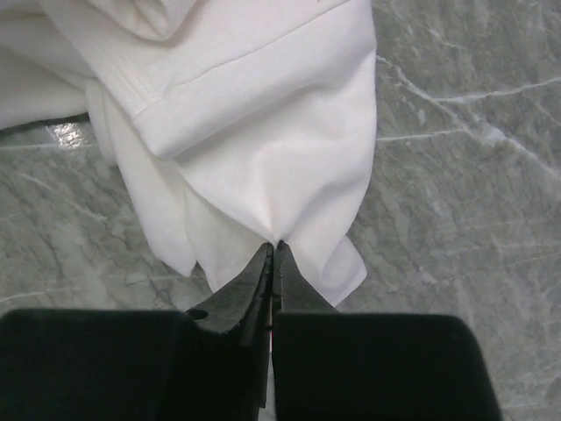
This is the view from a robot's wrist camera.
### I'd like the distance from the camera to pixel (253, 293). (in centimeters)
I'd say 9.0 cm.

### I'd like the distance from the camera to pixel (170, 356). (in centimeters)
I'd say 3.1 cm.

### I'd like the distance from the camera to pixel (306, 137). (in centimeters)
I'd say 15.3 cm.

